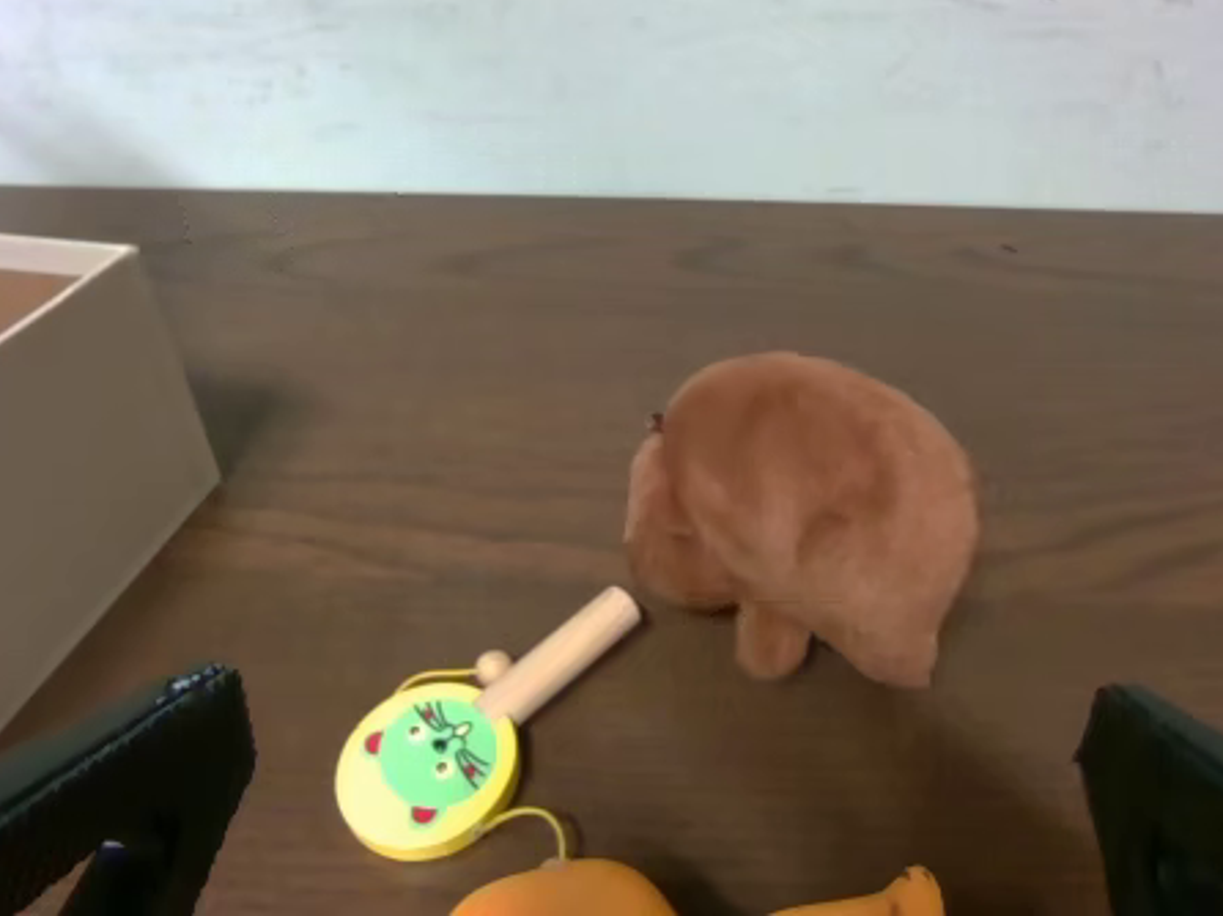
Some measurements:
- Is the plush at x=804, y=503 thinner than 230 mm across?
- Yes
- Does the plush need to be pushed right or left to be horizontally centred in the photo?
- Left
